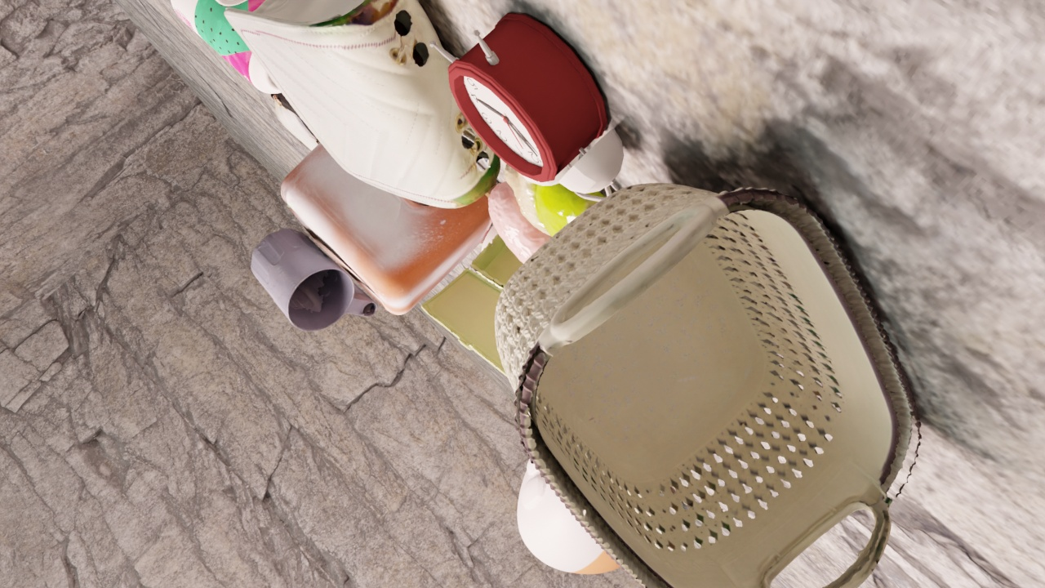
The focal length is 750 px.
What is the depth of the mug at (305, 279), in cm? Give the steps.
Endpoints: (266, 235), (338, 319)
Physical span ≈ 13.2 cm
Span in the image = √((338 - 266)² + (319 - 235)²) = 111 px
Depth = focal length · physical span / span in the image = 750 · 13.2 / 111 = 89.2 cm
